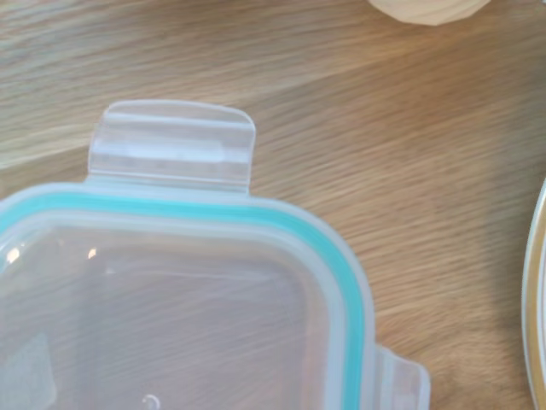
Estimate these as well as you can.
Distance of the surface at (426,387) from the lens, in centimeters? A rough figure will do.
21 cm.
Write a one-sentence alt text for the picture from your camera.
A clear plastic lid or container with a turquoise seal and clip tabs on a wood-grain surface.
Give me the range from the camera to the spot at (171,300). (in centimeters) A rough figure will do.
21 cm.
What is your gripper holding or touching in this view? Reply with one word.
Nothing
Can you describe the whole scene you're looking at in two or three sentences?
A clear plastic lid or container with a turquoise seal and clip-style tabs lies on a wood-grain surface, filling the lower left of the view. Part of a round, pale-rimmed object with a tan band shows at the right edge, and a cream-coloured object is cut off at the top. The image is slightly blurry.
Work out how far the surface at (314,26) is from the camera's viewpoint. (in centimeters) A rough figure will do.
21 cm.
